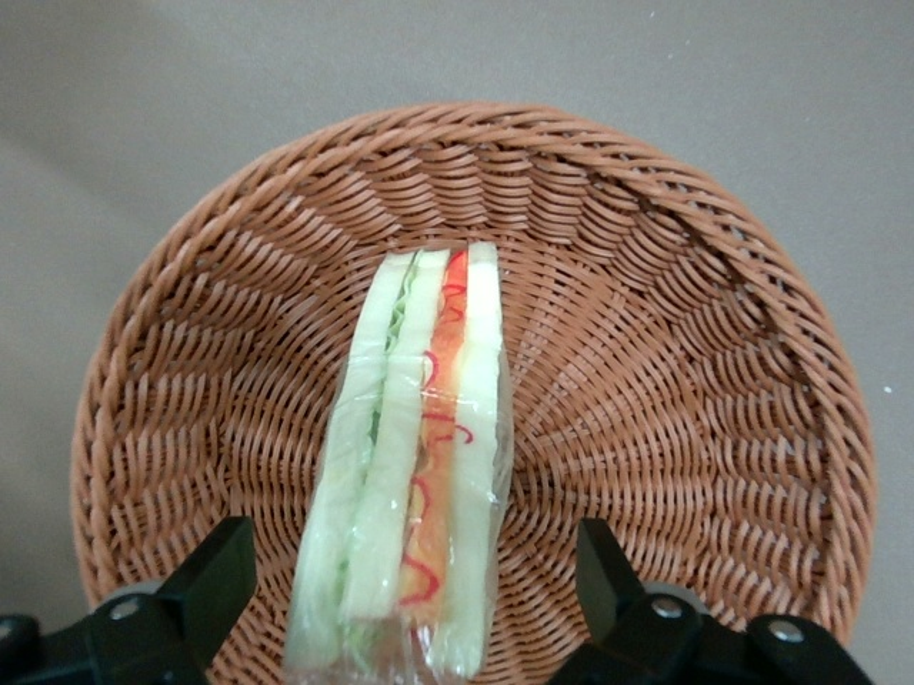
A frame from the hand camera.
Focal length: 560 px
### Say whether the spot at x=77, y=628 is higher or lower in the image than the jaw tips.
The spot at x=77, y=628 is lower in the image.

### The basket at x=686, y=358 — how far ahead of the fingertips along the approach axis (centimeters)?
Looks like 7.7 cm.

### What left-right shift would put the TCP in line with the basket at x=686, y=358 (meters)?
Estimate: 0.108 m right.

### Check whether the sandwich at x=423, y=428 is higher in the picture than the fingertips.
Yes.

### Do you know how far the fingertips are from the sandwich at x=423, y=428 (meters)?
0.030 m away.

